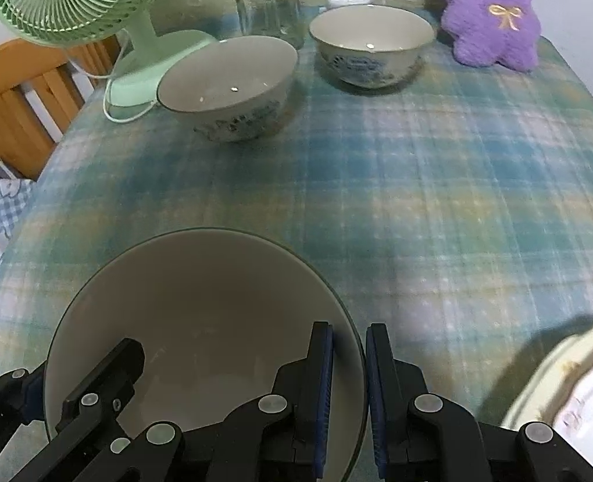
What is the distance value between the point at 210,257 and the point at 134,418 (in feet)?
0.28

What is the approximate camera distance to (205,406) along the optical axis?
0.15m

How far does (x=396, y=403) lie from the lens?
3.02 inches

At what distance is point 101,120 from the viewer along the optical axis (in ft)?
1.29

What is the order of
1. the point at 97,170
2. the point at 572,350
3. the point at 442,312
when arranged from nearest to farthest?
the point at 572,350
the point at 442,312
the point at 97,170

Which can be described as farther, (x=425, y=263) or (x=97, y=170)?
(x=97, y=170)

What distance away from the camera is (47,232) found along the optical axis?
307mm

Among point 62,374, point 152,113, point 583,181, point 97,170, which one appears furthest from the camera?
point 152,113

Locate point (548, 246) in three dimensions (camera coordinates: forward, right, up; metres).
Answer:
(0.227, 0.193, -0.004)

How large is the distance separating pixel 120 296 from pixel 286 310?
0.248ft

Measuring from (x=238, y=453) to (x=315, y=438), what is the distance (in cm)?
1.8

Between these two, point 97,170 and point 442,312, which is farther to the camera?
point 97,170

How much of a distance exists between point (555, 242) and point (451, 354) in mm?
130

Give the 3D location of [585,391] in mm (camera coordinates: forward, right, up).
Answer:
(128, 147, -80)

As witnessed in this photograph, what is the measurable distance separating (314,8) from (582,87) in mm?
405

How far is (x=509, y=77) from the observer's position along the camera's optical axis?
346mm

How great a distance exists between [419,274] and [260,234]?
0.12m

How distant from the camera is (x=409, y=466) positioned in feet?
0.20

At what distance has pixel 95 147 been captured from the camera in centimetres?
36.5

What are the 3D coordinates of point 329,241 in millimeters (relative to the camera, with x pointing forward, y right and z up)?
(257, 24, 0)

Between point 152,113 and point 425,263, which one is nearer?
point 425,263

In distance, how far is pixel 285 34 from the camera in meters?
0.38

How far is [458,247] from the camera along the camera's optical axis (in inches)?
9.42
